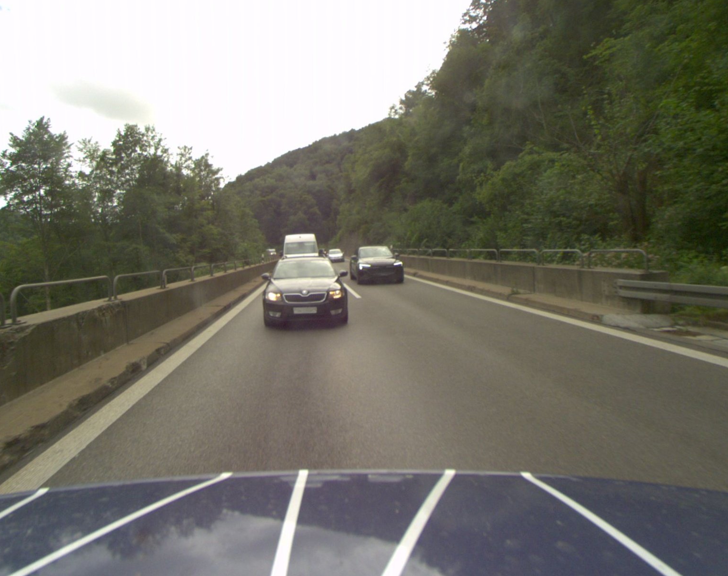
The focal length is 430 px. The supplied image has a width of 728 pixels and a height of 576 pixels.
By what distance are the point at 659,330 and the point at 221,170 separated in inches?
2907

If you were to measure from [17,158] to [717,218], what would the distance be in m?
52.3

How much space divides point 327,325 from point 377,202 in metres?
52.9

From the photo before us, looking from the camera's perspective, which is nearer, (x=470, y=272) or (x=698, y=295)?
(x=698, y=295)

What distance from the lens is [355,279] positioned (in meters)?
20.2

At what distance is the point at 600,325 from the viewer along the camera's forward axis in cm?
849

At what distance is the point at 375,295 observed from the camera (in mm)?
15275

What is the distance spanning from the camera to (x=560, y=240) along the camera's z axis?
16.9 metres

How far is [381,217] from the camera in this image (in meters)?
54.3

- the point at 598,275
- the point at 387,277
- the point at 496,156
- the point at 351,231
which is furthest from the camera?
the point at 351,231

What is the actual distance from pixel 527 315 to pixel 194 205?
5389cm

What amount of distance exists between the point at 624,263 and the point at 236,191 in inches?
2839

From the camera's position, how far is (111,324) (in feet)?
20.0

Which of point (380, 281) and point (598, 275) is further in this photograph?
point (380, 281)

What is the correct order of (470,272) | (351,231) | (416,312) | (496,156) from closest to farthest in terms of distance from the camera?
(416,312)
(470,272)
(496,156)
(351,231)

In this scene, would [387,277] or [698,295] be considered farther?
[387,277]

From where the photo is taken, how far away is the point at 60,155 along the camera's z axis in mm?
43508

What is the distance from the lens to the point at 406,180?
54.2m

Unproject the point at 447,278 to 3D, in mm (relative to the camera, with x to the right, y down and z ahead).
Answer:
(3402, -459, 18967)

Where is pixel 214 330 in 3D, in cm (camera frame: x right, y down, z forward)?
(-335, 93, 937)

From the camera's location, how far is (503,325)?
9.14 m

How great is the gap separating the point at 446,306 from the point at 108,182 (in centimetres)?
5325

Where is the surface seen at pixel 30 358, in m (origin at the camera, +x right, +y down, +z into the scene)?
(-3.59, 0.77, 4.29)
